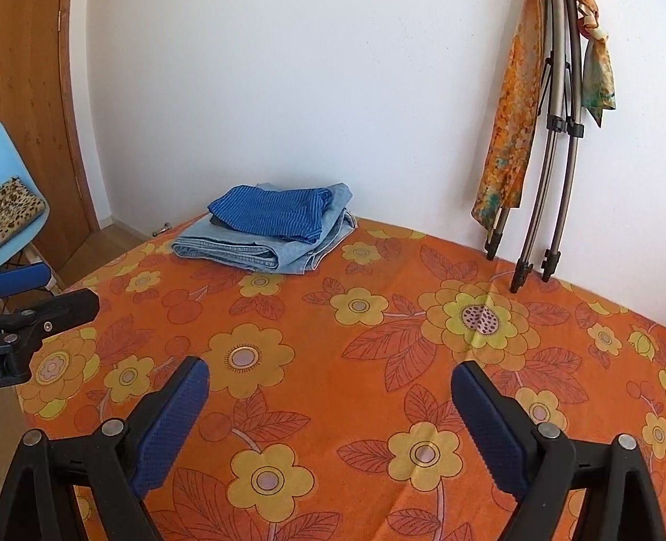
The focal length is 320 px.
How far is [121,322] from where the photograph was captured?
37.2cm

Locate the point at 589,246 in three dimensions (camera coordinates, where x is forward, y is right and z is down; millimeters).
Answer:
(398, 420, -41)

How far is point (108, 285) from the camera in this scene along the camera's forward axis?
451 mm

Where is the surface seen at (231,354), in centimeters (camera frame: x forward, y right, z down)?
(33.3, -11.1, 9.2)

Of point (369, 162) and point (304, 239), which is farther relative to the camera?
point (369, 162)

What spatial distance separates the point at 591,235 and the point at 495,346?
0.273 m

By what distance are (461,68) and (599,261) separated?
0.381 m

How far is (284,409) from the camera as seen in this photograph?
27.6 centimetres

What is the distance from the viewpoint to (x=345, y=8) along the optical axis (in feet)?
1.381

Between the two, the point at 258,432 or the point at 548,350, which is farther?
the point at 548,350

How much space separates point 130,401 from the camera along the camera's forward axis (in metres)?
0.266

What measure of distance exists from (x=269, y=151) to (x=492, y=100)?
47.4cm

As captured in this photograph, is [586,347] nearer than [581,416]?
No

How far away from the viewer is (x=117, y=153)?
3.717ft

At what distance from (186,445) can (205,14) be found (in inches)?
34.46

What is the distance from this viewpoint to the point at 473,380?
0.097 meters

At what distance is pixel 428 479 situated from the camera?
0.701 feet

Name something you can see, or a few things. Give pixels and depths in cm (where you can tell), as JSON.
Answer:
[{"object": "wooden door", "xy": [9, 75]}, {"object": "cloth", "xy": [378, 340], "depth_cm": 35.2}, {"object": "folded metal stand", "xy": [555, 127], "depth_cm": 29.3}]
